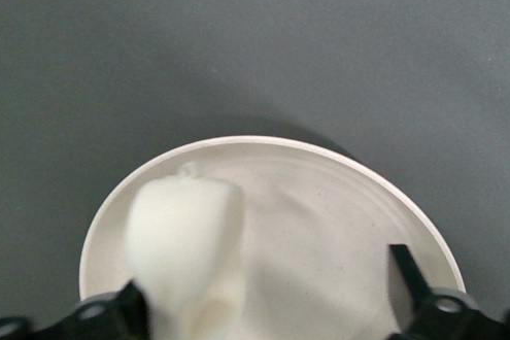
left-right and up-down from the gripper's centerline to the plate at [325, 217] (centimeters): right 1.8 / up 1.0
forward gap from fingertips along the gripper's axis to the plate (centimeters): 4.4
